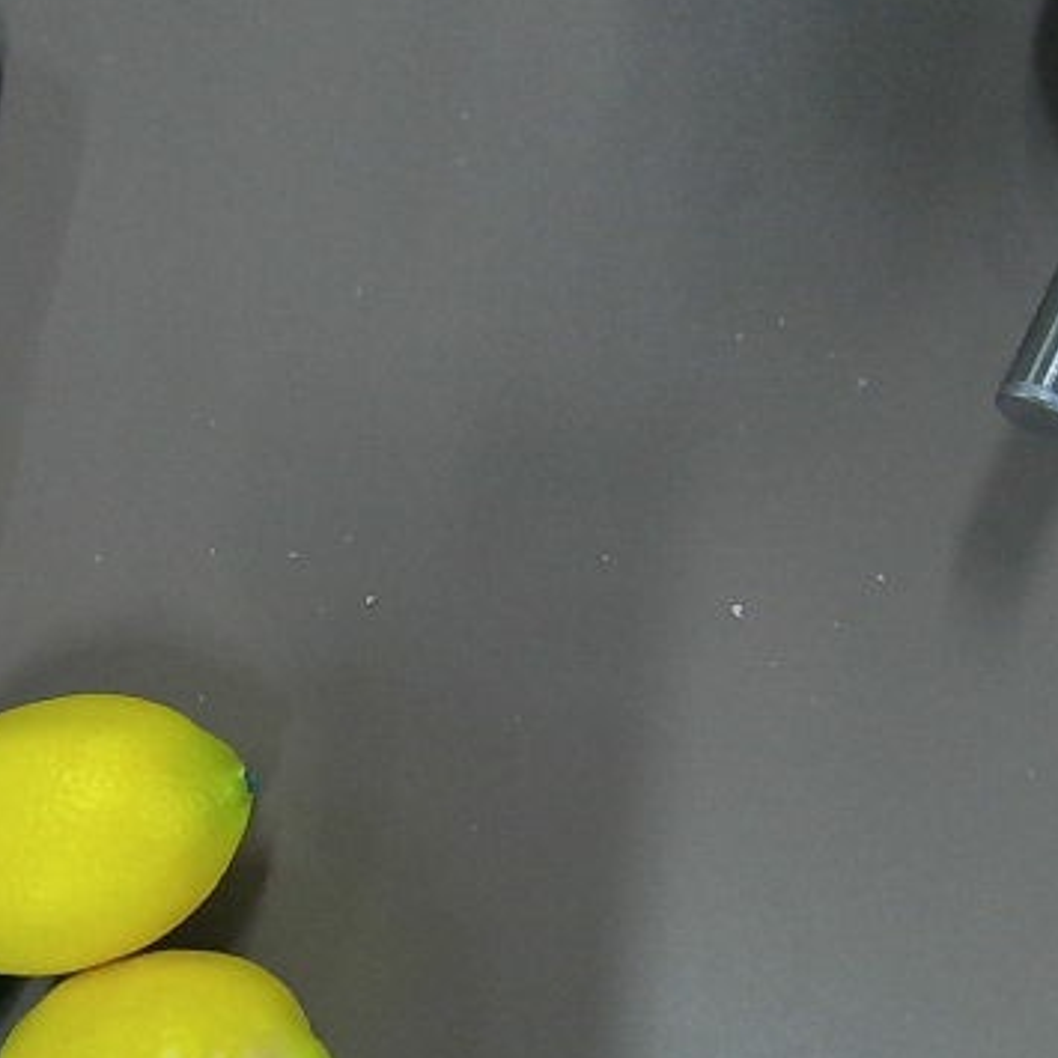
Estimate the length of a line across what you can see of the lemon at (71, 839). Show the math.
Real span ≈ 6.5 cm
Edge pixels: (32, 703), (106, 961)
Apparent span = sqrt((106 - 32)^2 + (961 - 703)^2) = 268 px
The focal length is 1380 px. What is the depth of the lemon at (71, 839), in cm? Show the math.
Distance from the camera = focal length * real span / apparent span = 1380 * 6.5 / 268 = 33.5 cm
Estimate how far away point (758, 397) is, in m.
0.35
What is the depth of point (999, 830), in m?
0.34
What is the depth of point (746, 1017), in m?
0.35
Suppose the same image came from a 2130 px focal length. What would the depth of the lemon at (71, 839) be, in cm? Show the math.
Distance from the camera = focal length * real span / apparent span = 2130 * 6.5 / 268 = 51.7 cm
